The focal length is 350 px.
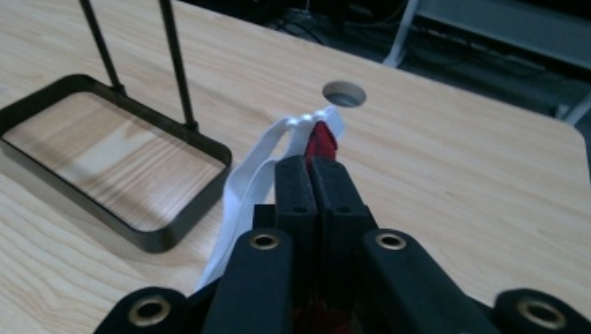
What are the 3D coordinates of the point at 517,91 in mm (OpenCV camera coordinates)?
(1021, -347, 1673)

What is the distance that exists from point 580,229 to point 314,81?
0.28m

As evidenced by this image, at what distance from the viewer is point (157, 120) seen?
31.4 cm

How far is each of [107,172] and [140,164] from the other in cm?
2.6

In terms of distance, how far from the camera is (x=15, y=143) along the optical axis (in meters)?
0.29

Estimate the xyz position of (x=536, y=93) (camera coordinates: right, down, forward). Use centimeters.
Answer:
(111.3, -34.0, 168.2)

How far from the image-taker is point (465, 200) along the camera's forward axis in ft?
1.03

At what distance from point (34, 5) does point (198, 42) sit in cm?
25.1

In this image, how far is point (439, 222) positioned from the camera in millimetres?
294

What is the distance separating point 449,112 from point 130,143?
0.33 meters

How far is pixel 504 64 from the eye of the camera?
183.4 cm

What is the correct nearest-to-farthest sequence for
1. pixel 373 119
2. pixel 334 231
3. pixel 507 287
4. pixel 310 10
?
1. pixel 334 231
2. pixel 507 287
3. pixel 373 119
4. pixel 310 10

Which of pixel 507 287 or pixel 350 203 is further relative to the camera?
pixel 507 287

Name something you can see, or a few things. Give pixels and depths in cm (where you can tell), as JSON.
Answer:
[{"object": "dark red cloth", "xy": [324, 141]}, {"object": "stand", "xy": [175, 57], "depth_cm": 24.1}]

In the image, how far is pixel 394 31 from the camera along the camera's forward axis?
186.8cm

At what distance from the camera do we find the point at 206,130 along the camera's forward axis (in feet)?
1.12

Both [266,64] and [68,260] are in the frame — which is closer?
[68,260]

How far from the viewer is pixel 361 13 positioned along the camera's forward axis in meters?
2.00
